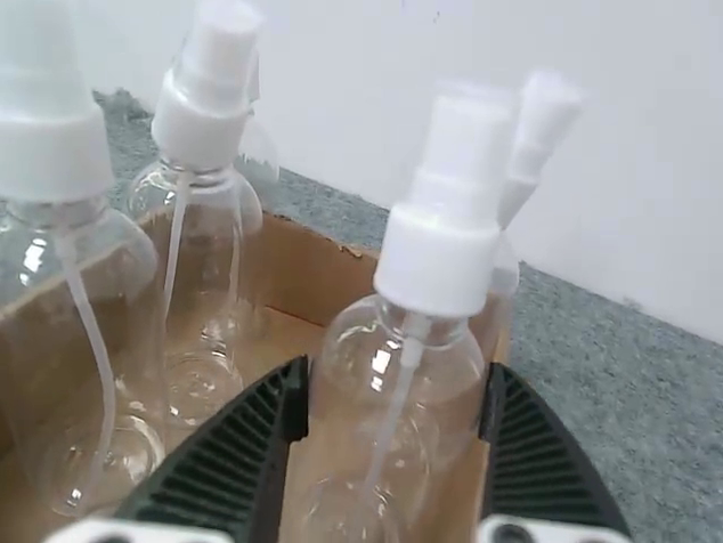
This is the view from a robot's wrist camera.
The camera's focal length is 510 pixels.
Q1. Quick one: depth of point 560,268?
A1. 13.2 inches.

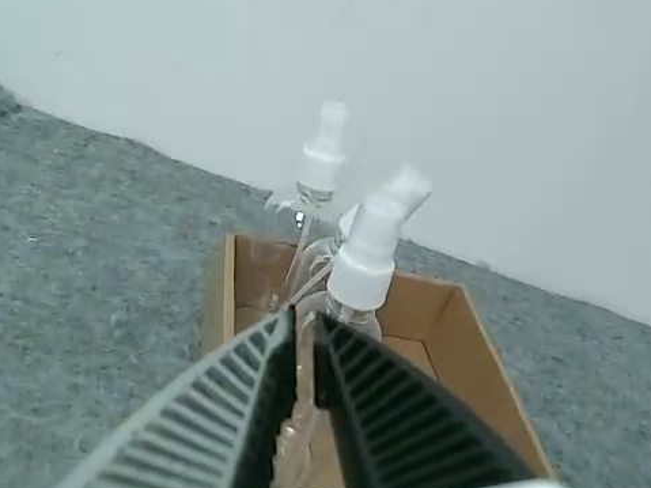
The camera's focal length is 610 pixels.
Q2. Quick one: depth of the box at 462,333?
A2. 14.2 inches.

